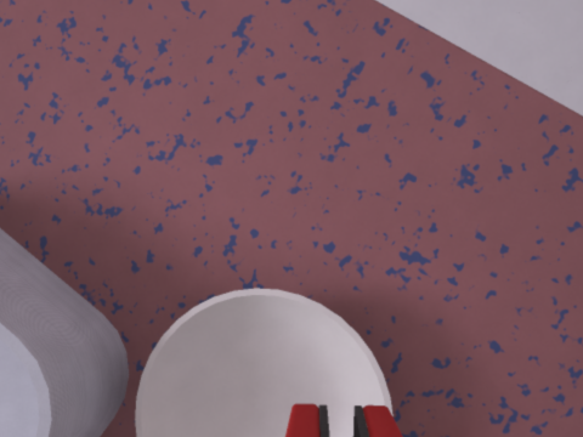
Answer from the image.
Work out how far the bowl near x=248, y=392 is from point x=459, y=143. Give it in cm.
I get 17.1 centimeters.
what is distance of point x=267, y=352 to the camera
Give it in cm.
23.1 centimeters from the camera.
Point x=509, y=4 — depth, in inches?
It's 43.8 inches away.
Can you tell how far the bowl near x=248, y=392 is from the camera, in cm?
The depth is 23.2 centimeters.
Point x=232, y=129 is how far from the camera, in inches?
Point x=232, y=129 sits about 9.6 inches away.
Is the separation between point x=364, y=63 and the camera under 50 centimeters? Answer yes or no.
Yes.
